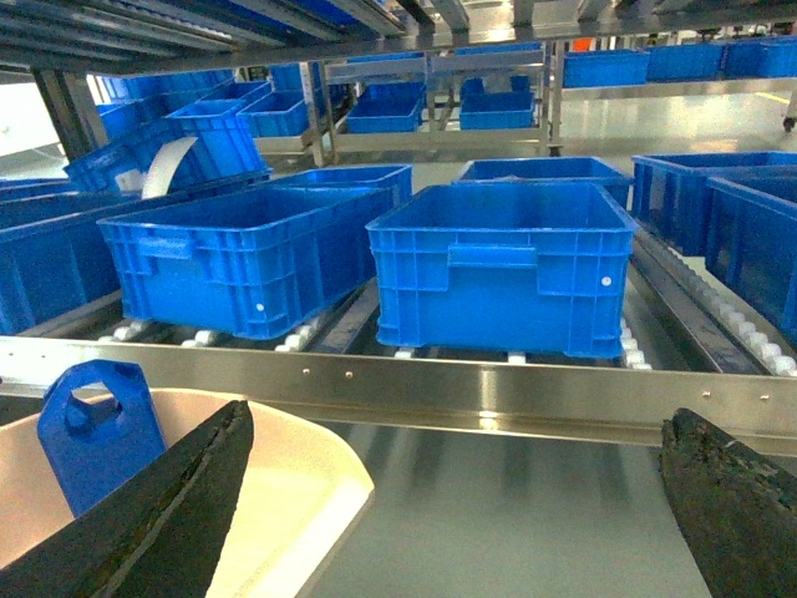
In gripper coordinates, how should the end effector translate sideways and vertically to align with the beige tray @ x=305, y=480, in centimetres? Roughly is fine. You'd move 7 cm to the left and 15 cm down.
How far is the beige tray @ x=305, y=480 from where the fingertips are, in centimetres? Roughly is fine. The beige tray @ x=305, y=480 is 20 cm away.
